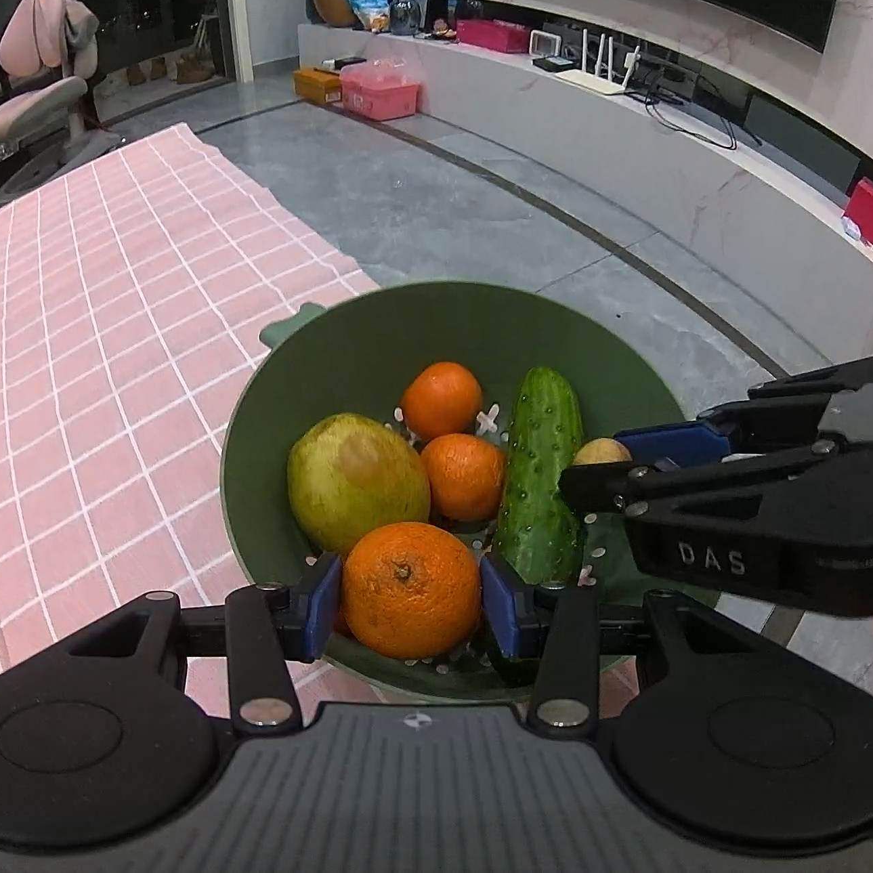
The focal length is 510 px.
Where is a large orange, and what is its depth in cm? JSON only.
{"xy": [411, 589], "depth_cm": 13.6}
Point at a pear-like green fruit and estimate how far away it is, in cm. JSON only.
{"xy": [357, 481], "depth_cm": 20.3}
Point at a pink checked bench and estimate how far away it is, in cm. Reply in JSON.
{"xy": [76, 332], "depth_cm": 34.4}
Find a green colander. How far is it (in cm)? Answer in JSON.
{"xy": [347, 345], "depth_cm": 24.2}
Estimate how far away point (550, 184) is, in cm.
132.3
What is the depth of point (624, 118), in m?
1.087
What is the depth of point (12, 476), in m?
0.265
